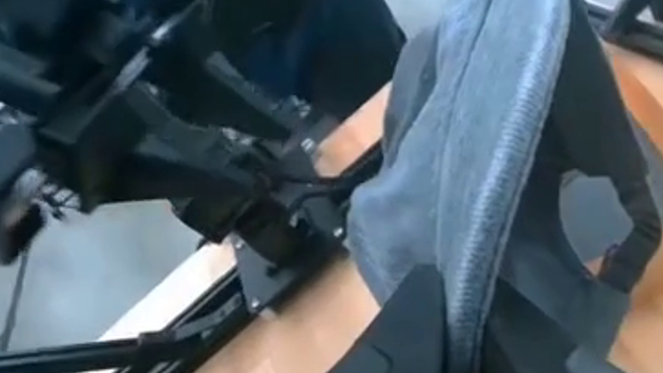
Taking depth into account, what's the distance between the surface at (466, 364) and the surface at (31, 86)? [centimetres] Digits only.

24.4

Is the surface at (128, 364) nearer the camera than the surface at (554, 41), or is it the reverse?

surface at (554, 41)

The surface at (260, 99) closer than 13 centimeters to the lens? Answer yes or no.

No.

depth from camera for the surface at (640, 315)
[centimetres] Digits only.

35.4

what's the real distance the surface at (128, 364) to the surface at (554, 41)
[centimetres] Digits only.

60.9

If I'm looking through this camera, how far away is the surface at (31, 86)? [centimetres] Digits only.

26.6

